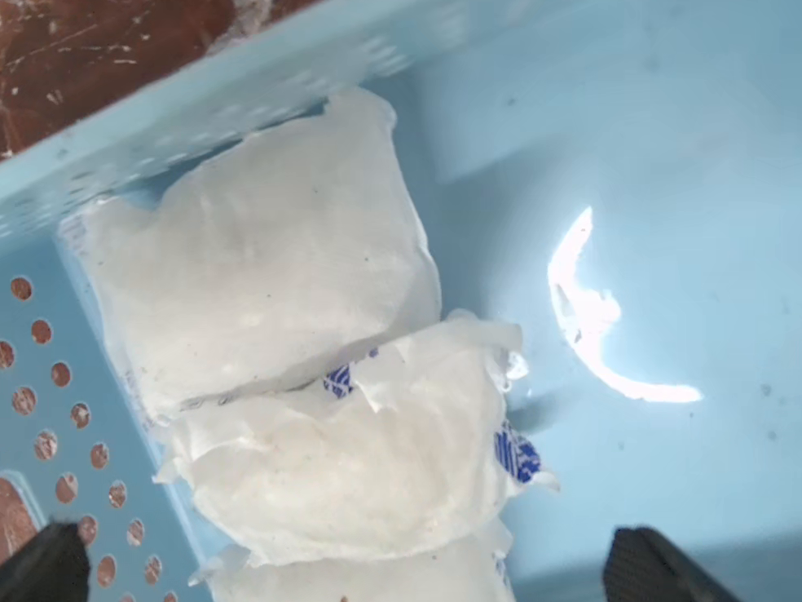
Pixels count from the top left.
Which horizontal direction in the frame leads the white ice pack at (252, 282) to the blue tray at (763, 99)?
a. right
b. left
a. right

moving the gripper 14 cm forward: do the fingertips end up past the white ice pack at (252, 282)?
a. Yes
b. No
a. Yes

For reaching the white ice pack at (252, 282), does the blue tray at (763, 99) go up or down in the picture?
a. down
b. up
a. down

